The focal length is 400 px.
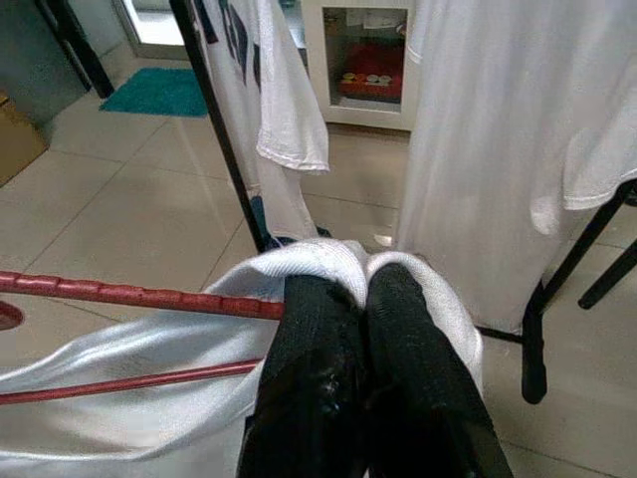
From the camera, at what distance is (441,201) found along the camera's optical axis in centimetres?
78.5

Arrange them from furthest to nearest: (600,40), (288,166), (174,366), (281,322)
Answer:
(288,166) > (600,40) > (174,366) > (281,322)

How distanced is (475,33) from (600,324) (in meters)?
0.721

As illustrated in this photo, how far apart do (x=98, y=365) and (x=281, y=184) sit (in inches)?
22.45

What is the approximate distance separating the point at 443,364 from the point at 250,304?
5.8 centimetres

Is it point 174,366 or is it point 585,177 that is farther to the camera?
point 585,177

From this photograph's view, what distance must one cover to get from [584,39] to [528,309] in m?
0.626

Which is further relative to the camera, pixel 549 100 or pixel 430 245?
pixel 430 245

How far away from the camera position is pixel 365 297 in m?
0.080

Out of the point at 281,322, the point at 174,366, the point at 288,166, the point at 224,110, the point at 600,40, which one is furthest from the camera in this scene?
the point at 224,110

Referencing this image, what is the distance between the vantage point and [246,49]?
0.546m

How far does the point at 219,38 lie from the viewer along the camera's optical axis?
64.6 centimetres

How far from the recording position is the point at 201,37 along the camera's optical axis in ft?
2.124

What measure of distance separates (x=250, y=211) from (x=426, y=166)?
411 mm

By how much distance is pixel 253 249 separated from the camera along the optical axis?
42.89 inches

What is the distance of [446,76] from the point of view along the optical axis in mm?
614

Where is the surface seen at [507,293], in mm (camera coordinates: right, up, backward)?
(359, -112, -763)

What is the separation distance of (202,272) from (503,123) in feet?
2.616

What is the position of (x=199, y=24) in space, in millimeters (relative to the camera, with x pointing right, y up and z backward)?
(-191, 335, -635)

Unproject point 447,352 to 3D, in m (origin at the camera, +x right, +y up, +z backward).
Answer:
(0.021, -0.019, -0.065)

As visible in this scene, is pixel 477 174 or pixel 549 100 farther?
pixel 477 174

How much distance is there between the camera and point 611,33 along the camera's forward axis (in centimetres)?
40.2

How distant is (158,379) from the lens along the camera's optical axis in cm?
13.9
